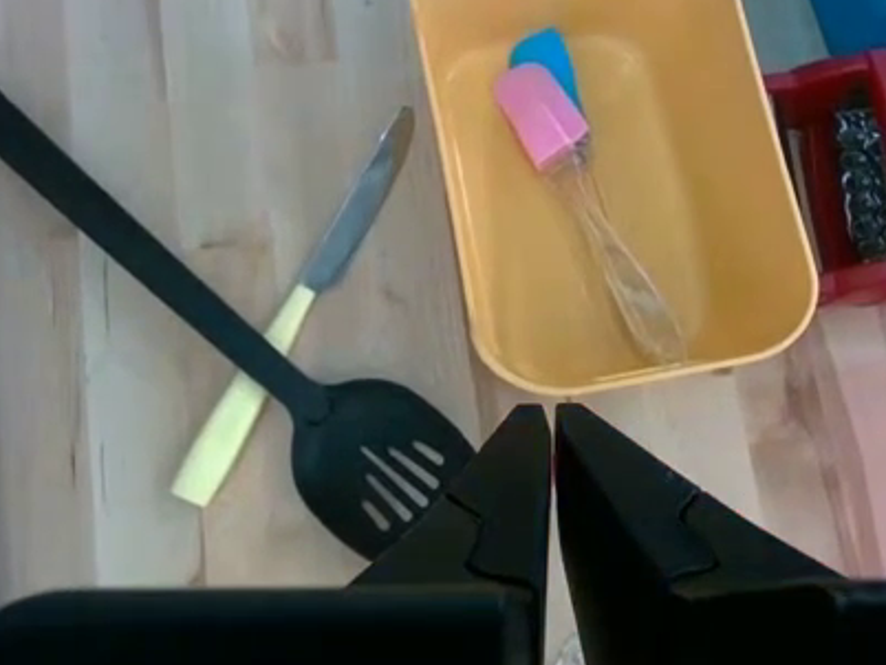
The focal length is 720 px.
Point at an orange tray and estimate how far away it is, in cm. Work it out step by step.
Pixel: (642, 5)
Endpoints: (447, 176), (772, 118)
Size in pixels = √((772 − 447)² + (176 − 118)²) = 330 px
Actual size ≈ 15.3 cm
Depth = focal length × actual size / size in pixels = 720 × 15.3 / 330 = 33.4 cm
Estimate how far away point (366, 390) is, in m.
0.33
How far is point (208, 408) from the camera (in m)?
0.33
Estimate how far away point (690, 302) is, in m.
0.36
